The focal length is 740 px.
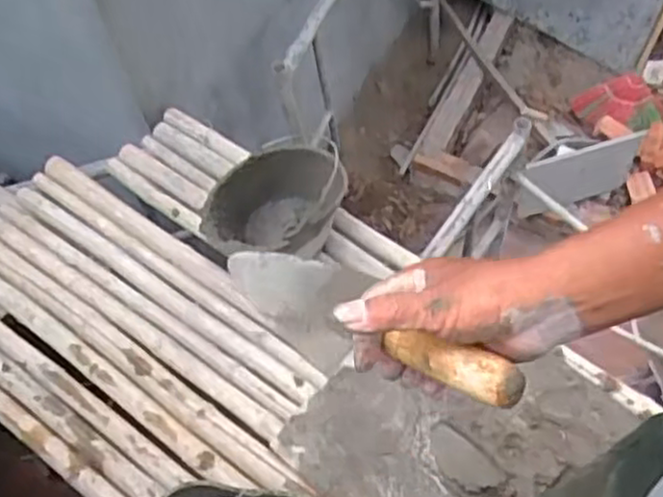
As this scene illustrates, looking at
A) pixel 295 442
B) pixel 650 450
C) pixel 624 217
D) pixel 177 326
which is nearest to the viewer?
pixel 624 217

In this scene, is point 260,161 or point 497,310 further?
point 260,161

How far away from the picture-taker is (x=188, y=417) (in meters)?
1.503

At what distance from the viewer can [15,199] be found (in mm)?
1879

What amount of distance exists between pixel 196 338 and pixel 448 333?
1208mm

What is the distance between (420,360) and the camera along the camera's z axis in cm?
48.7

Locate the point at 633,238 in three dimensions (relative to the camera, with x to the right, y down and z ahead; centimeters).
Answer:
(17.8, -0.5, 42.8)

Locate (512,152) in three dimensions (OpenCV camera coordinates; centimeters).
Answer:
(47.7, -25.3, 191.8)

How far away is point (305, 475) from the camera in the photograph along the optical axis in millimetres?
1409

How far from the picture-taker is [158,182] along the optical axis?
1857 mm

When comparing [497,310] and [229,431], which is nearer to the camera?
[497,310]

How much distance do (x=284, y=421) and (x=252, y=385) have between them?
4.24 inches

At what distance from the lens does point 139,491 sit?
143.7 cm

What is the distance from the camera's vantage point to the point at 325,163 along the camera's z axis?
1.648 meters

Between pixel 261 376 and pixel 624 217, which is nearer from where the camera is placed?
pixel 624 217

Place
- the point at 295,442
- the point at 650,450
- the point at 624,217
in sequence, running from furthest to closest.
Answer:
the point at 295,442 > the point at 650,450 > the point at 624,217

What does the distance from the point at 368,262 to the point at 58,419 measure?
716mm

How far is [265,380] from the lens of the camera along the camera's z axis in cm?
154.7

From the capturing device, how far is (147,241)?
5.696 feet

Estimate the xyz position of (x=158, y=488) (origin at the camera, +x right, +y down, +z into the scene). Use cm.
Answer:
(-32.3, 44.9, 143.7)

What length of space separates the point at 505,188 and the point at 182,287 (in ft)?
3.506

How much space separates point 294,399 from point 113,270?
53.0 cm

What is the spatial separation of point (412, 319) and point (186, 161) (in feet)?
4.946
